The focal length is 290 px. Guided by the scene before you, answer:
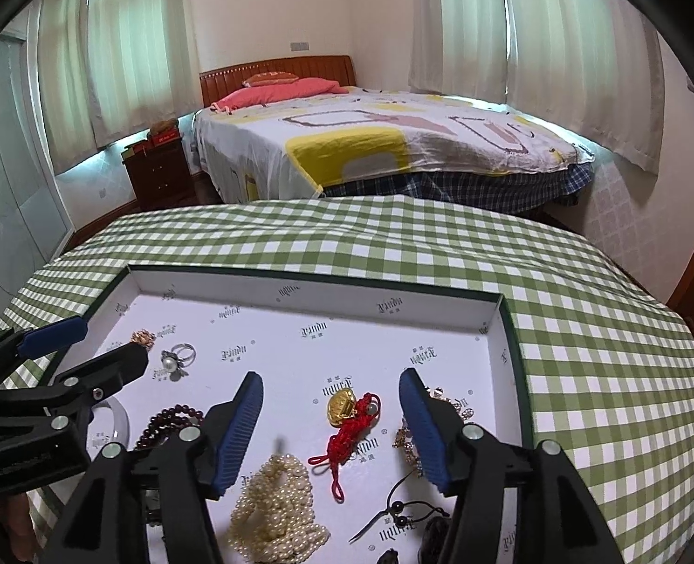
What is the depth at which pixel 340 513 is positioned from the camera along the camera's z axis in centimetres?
10.5

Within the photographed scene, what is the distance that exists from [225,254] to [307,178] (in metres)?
0.187

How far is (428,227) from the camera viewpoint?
1.126 ft

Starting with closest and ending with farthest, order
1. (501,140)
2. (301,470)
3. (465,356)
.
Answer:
(301,470) < (465,356) < (501,140)

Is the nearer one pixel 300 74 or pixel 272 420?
pixel 272 420

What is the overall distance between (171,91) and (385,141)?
82.96 inches

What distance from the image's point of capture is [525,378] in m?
0.122

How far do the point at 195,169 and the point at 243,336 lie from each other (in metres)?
2.237

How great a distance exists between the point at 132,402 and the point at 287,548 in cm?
14.6

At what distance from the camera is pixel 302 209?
37.0cm

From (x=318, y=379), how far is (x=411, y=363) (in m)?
0.060

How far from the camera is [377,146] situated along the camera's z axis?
1.434ft

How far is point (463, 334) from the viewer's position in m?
0.187

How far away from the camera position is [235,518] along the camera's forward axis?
0.096 meters

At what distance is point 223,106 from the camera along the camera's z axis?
155.5 cm

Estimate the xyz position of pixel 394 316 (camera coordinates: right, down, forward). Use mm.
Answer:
(33, 24, 197)

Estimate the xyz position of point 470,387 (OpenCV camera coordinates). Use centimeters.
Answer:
(7.7, 6.3, 15.7)

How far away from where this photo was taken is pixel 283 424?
5.65 inches

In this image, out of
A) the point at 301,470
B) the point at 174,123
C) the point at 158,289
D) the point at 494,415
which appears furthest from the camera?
the point at 174,123

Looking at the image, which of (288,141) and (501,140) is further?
(501,140)

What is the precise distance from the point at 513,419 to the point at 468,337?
2.92 inches

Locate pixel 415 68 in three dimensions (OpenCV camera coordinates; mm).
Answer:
(494, -1503, 1543)

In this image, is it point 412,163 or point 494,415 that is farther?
point 412,163
